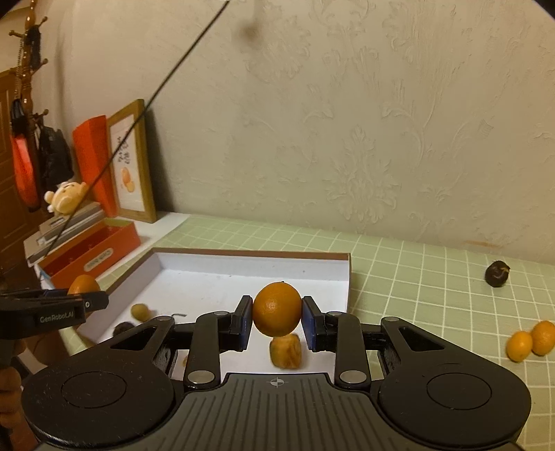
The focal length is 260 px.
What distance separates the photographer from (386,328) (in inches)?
3.25

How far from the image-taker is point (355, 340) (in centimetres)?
7.6

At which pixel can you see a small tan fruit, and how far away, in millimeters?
[139, 311], 308 millimeters

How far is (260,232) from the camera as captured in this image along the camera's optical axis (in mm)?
494

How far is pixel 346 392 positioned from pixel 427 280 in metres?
0.321

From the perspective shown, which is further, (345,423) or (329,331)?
(329,331)

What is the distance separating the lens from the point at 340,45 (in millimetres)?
319

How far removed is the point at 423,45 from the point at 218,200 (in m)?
0.540

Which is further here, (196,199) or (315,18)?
(196,199)

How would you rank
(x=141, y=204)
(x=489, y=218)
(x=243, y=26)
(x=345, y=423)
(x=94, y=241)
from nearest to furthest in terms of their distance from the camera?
(x=345, y=423), (x=489, y=218), (x=243, y=26), (x=94, y=241), (x=141, y=204)

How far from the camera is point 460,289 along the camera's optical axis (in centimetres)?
28.2

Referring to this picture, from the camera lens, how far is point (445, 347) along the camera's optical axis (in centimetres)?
6.4

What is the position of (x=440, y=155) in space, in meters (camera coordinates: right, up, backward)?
(0.250, 0.130, -0.330)

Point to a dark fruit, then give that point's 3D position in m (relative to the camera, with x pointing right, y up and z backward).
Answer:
[497, 273], at (0.301, -0.047, -0.261)

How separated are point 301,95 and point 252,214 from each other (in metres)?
0.282

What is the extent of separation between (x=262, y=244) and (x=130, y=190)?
497 mm

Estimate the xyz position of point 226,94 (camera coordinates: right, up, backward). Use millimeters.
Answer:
(-105, 294, -462)

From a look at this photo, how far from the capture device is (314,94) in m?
0.386

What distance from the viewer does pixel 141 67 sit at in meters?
0.528
